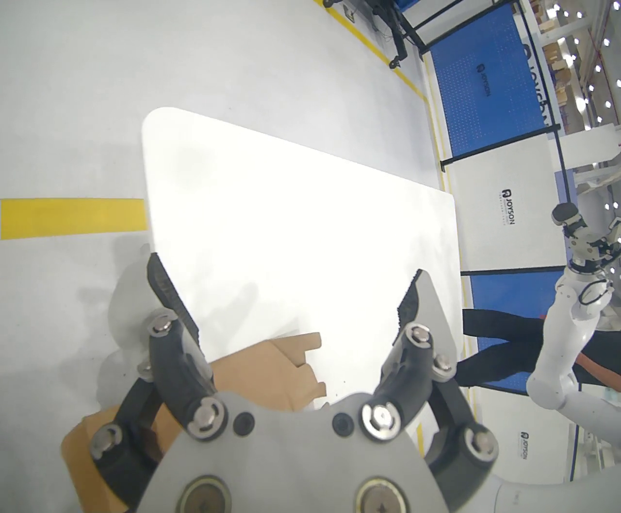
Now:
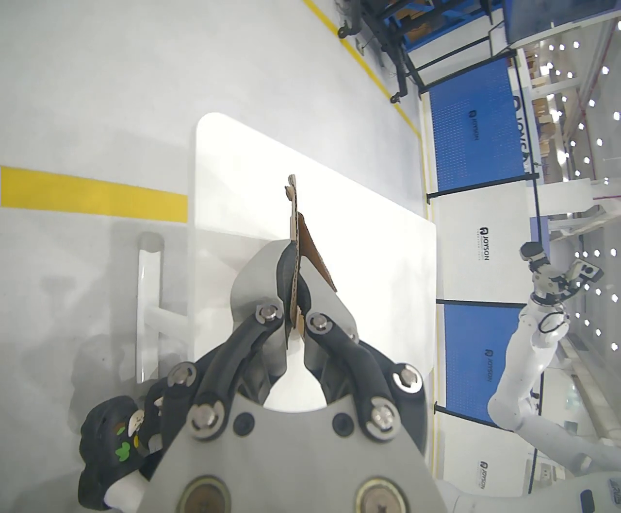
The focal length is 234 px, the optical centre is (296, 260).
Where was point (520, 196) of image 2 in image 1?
[542, 151]
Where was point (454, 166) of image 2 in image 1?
[467, 128]
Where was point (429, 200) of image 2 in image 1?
[443, 167]
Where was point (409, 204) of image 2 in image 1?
[422, 175]
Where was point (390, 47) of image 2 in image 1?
[382, 9]
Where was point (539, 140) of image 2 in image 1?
[555, 89]
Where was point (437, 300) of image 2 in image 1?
[462, 272]
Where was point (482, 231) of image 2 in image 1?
[504, 194]
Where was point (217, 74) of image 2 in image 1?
[199, 67]
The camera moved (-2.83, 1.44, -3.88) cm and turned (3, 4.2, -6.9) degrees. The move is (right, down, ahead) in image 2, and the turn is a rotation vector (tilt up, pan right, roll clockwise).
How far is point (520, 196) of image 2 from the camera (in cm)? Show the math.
Same point in image 1: (542, 151)
Lens distortion: too large to triangulate
Depth by eye ≈ 252.9 cm
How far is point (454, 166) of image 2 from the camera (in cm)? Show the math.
Same point in image 1: (467, 128)
Lens distortion: too large to triangulate
Depth by eye ≈ 301.8 cm
